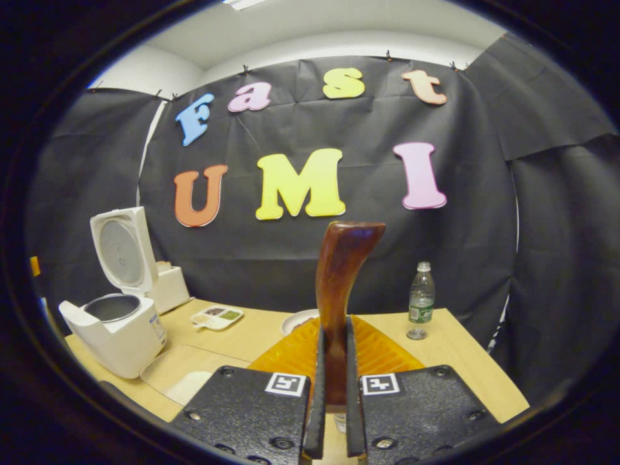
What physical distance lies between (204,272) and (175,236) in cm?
24.7

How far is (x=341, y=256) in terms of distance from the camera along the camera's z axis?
0.09 metres

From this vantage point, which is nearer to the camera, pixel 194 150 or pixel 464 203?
pixel 464 203

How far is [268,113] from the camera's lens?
0.78m

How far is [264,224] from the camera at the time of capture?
2.564 ft

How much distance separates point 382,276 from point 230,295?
62.5cm

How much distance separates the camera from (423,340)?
39.4 centimetres

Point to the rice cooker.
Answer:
(117, 323)

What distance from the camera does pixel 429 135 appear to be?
633mm

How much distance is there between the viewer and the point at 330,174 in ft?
2.43

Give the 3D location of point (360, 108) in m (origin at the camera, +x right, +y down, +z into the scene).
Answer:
(0.192, -0.589, 0.706)

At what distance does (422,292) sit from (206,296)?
85.9 centimetres

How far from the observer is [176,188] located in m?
0.84

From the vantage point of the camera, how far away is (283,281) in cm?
76.4

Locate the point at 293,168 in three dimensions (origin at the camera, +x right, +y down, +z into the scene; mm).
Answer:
(-68, -280, 766)

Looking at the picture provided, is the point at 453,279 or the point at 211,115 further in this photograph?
the point at 211,115

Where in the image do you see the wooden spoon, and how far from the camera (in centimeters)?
(339, 283), 9.8 centimeters

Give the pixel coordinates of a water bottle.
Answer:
(420, 301)

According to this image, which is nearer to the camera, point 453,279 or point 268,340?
point 268,340

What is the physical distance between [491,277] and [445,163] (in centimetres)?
55.5
